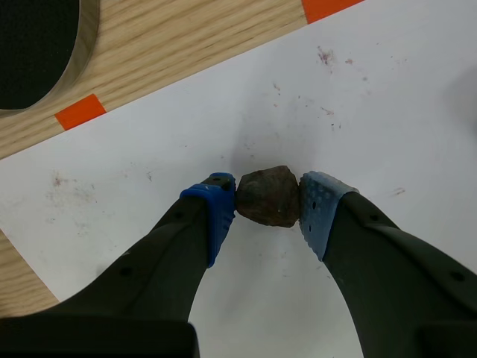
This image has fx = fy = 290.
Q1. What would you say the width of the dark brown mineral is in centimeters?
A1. Maybe 2.7 cm.

